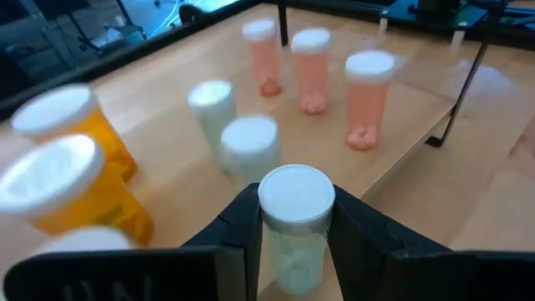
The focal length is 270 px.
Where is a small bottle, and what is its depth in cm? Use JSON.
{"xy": [370, 63], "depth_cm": 15.2}
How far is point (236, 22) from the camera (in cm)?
54.0
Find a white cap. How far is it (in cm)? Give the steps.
Position in the image: (296, 188)
Endpoints: (259, 199), (333, 199)
Size in pixels = 333 - 259 = 74 px
Real size ≈ 2.5 cm
Distance = focal length × real size / size in pixels = 270 × 2.5 / 74 = 9.1 cm
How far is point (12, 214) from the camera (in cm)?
10.9
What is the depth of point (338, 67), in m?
0.274
